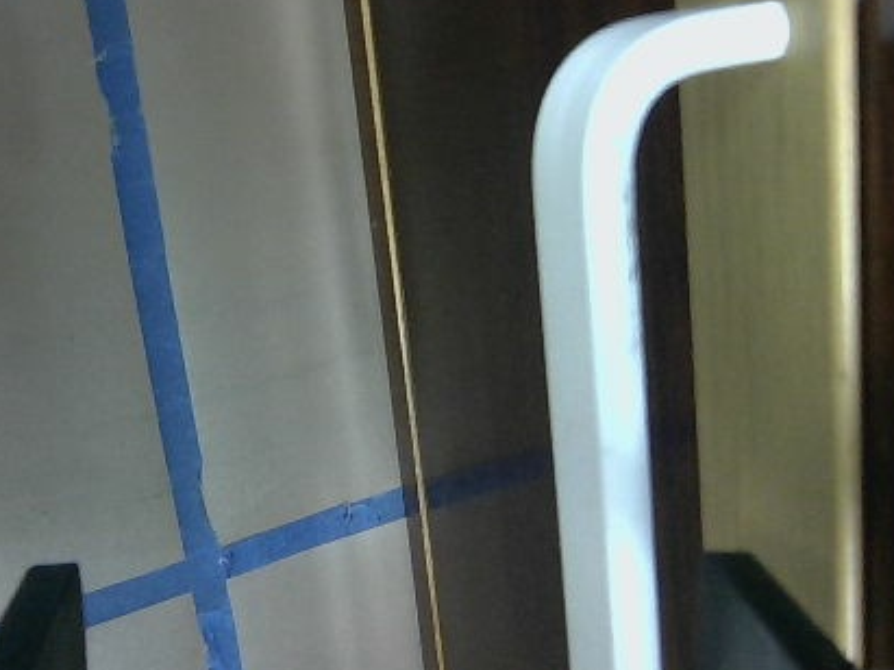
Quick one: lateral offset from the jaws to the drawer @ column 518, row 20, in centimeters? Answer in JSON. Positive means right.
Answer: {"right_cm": 2.9}
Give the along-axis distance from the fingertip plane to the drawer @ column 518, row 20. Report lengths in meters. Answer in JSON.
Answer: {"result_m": 0.049}
